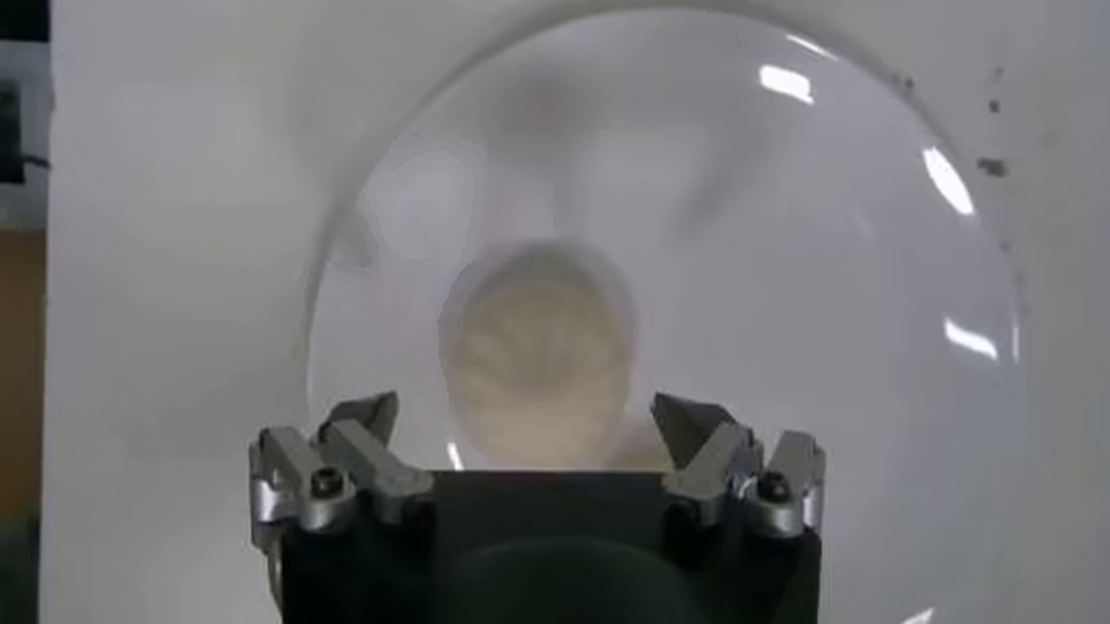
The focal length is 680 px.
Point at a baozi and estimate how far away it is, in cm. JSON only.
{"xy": [540, 355], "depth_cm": 30.6}
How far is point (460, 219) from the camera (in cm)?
29.7
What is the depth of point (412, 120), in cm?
30.0
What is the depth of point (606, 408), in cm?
30.8
